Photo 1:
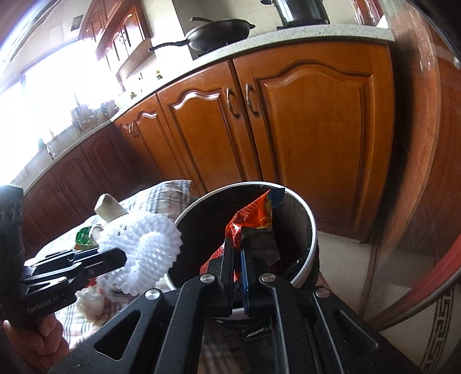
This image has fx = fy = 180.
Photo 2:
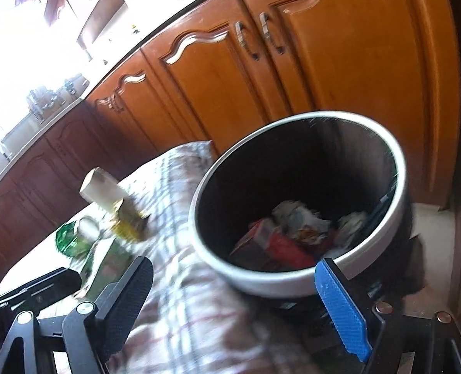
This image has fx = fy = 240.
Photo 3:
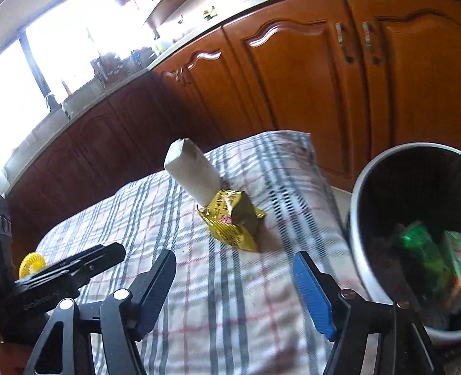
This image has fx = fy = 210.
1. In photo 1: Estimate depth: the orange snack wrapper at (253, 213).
It's about 0.127 m away.
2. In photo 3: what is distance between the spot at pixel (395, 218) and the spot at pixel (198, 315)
0.252 m or so.
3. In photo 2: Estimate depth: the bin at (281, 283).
It's about 0.140 m away.
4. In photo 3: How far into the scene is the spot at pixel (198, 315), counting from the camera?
I'd estimate 0.156 m.
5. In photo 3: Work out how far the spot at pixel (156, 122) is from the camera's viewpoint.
1.400 m.
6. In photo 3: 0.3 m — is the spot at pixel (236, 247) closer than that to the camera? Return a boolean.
True
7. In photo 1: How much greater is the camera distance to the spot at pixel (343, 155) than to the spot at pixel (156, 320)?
0.383 m.
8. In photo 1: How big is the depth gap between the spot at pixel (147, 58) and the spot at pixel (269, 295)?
Just about 1.113 m.
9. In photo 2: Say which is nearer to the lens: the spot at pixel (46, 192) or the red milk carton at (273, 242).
That's the red milk carton at (273, 242).
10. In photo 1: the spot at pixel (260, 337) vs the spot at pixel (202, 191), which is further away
The spot at pixel (202, 191) is further away.
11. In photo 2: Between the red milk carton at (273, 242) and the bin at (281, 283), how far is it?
Somewhere around 0.096 m.
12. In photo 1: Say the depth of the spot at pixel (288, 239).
Roughly 0.288 m.
